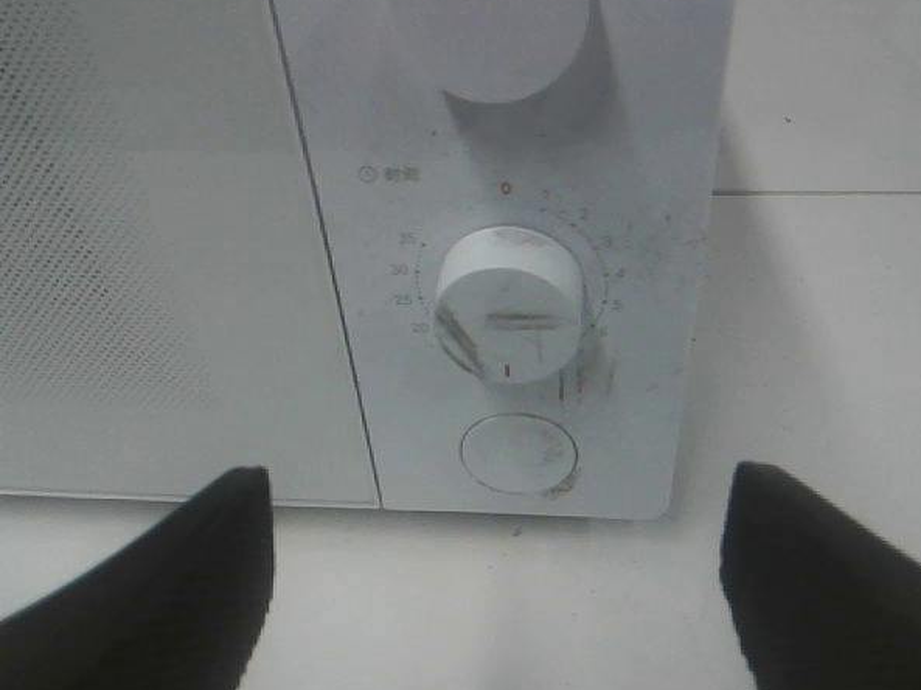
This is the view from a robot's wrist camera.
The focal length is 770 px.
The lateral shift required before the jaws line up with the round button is one centimetre right.
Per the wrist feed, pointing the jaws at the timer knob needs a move up.
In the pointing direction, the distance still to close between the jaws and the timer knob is seven centimetres.
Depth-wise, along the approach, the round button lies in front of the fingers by ten centimetres.
